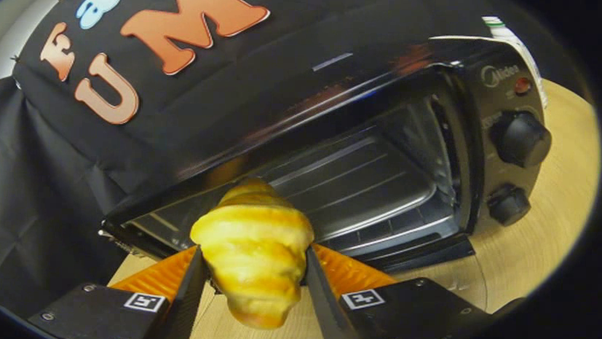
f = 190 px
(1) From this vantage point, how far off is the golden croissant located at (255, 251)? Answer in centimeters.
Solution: 10 cm
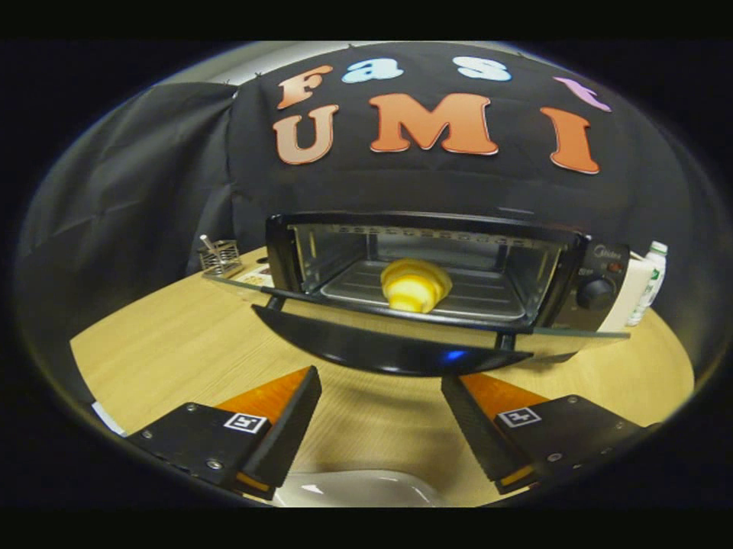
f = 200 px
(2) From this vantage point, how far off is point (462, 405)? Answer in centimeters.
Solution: 9 cm
